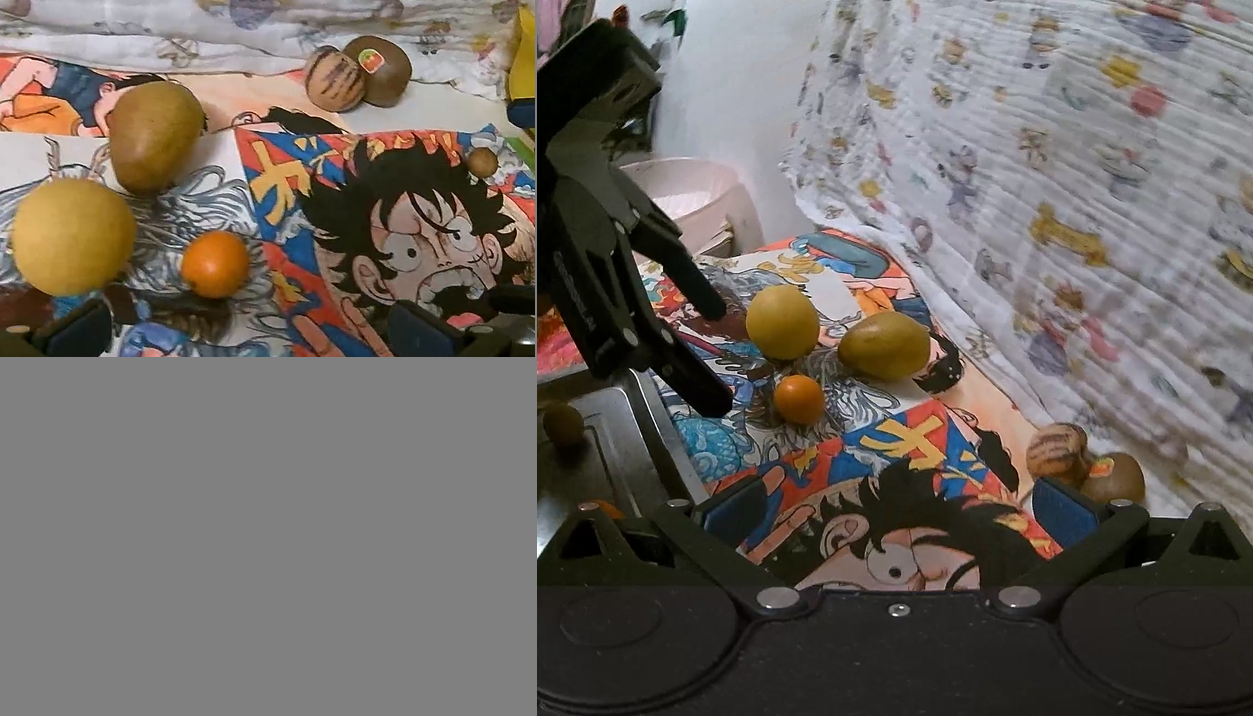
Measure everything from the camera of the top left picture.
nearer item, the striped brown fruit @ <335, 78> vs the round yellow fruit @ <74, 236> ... the round yellow fruit
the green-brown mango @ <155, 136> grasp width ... 54 millimetres
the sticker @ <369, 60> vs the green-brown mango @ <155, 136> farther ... the sticker
